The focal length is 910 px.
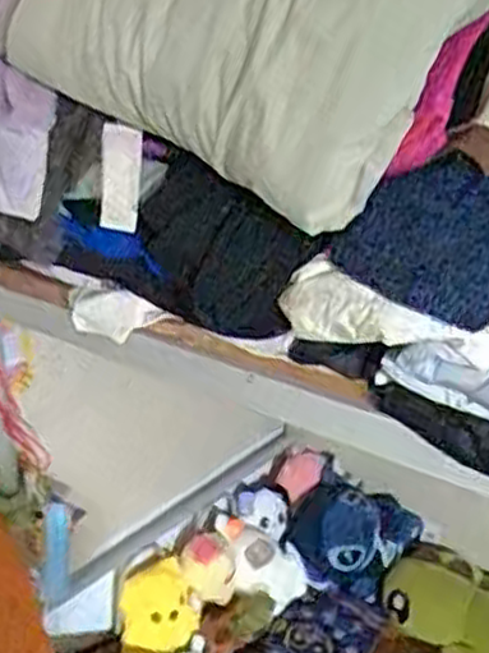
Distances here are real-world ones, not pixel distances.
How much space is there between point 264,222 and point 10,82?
37.2 cm

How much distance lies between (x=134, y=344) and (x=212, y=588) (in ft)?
2.855

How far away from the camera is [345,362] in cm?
100.7

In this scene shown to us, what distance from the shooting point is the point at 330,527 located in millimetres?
2018

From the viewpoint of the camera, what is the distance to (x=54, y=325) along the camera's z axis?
4.191ft

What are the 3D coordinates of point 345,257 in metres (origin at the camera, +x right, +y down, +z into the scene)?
(0.107, -0.073, 0.958)

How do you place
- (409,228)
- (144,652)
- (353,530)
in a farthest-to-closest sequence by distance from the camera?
(353,530) → (144,652) → (409,228)

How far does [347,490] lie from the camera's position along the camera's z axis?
206.8 centimetres

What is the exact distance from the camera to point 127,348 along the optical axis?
1208mm

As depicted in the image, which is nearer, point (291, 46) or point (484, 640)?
point (291, 46)

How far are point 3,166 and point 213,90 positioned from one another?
0.340 metres

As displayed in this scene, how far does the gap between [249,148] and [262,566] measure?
1270 millimetres

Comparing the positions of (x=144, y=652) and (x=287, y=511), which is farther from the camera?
(x=287, y=511)

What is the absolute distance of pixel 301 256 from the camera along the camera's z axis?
1001mm

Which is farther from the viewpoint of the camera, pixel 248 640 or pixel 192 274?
pixel 248 640

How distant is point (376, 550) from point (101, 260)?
1080 millimetres

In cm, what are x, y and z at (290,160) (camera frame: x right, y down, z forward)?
(4.7, -16.9, 92.3)

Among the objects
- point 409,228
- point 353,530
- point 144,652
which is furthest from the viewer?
point 353,530

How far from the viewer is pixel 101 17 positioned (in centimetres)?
101.0

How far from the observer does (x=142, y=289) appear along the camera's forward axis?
118.4cm

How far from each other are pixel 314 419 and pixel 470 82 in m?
0.414

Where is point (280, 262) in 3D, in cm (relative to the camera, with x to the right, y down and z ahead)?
(4.1, -7.3, 103.1)

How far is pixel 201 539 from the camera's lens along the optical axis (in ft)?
6.312
